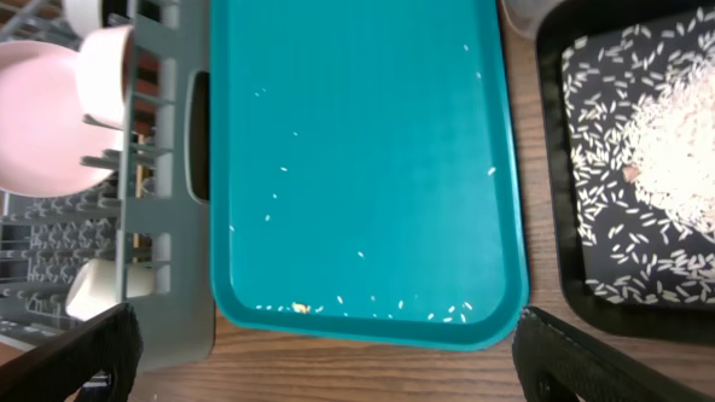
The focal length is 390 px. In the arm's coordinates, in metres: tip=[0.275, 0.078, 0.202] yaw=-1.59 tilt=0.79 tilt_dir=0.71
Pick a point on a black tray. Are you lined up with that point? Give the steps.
Black tray: at (634, 310)
Where the gripper would land if lowered straight down: (496, 268)
Offset right in the picture: about 0.073 m
Offset up in the picture: about -0.020 m
Picture right, in the arm's axes = (cos(yaw), sin(yaw)) = (cos(-1.59), sin(-1.59)) = (-0.019, -1.000)
Picture up, in the arm's axes = (-sin(yaw), cos(yaw)) = (1.000, -0.019)
Move = offset right * picture right + offset up * picture up = 0.073 * (-0.019, -1.000) + (-0.020) * (1.000, -0.019) = (-0.021, -0.073) m
Target = tip + move = (0.275, 0.078) + (-0.021, -0.073) = (0.254, 0.005) m
Length of the move = sqrt((-0.021)^2 + (-0.073)^2) = 0.076 m
Lined up (within 0.02 m)? 0.076 >= 0.02, so no
